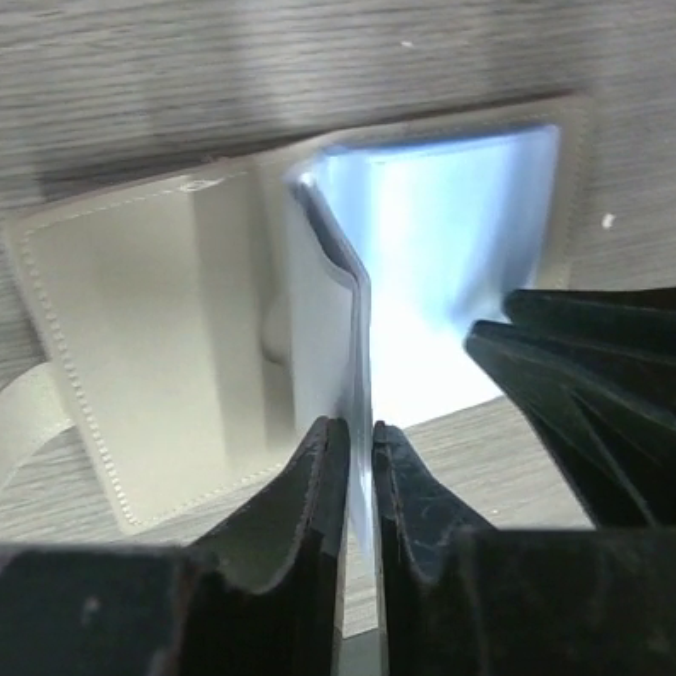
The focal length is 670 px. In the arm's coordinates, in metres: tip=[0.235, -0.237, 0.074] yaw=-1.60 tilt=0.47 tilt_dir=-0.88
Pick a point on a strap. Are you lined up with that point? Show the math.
Strap: pixel (24, 416)
Going straight down, the gripper lands at: (288, 311)
Gap right in the image: about -0.075 m
Gap up in the image: about -0.016 m
Image right, in the arm's axes = (cos(yaw), sin(yaw)) = (cos(-1.60), sin(-1.60)) = (-0.029, -1.000)
Image up, in the arm's axes = (-sin(yaw), cos(yaw)) = (1.000, -0.029)
Move = gap right * image right + gap up * image up = -0.075 * (-0.029, -1.000) + (-0.016) * (1.000, -0.029) = (-0.014, 0.075) m
Goal = tip + move = (0.235, -0.237) + (-0.014, 0.075) = (0.221, -0.162) m
Length of the move = sqrt((-0.014)^2 + 0.075^2) = 0.076 m
Lined up (within 0.02 m)? 0.076 >= 0.02, so no
